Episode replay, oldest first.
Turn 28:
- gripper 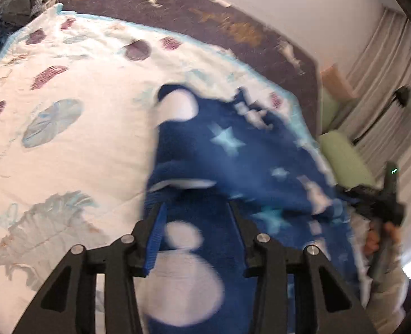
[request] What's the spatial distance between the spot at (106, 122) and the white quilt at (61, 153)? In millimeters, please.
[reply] ~76 mm
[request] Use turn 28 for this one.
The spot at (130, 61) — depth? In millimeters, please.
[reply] ~482 mm
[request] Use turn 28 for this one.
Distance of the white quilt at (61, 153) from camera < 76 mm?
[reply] no
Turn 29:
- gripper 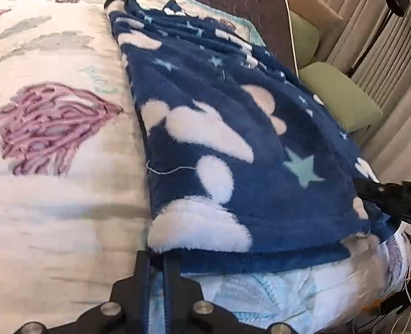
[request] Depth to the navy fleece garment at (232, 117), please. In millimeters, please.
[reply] ~205 mm
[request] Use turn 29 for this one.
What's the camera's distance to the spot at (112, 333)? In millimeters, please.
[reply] ~62 mm
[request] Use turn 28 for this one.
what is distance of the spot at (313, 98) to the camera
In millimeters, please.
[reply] ~929 mm
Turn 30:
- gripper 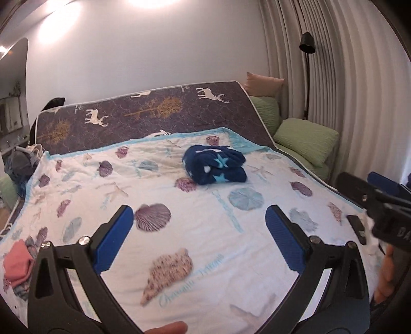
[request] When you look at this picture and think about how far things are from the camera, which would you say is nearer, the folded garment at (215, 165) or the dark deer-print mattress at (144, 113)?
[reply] the folded garment
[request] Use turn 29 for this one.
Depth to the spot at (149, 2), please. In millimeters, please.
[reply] ~792 mm
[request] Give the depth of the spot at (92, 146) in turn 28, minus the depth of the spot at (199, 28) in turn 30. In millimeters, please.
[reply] -892 mm
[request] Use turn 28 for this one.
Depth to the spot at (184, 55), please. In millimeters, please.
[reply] ~581 mm
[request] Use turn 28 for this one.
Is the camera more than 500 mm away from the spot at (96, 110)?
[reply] no
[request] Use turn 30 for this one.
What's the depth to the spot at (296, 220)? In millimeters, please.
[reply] ~334 mm
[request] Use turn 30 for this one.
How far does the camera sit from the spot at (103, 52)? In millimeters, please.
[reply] ~915 mm
